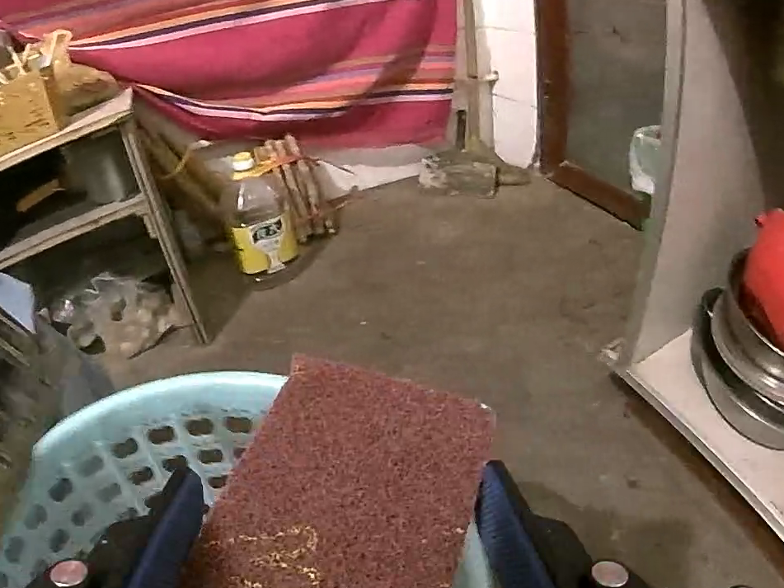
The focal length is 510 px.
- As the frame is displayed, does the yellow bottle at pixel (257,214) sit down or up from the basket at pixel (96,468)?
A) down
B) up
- B
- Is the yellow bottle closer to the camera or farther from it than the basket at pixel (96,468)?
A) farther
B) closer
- A
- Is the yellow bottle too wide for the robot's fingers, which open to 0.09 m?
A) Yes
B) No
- A
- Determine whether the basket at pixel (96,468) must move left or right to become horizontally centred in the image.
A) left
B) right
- B
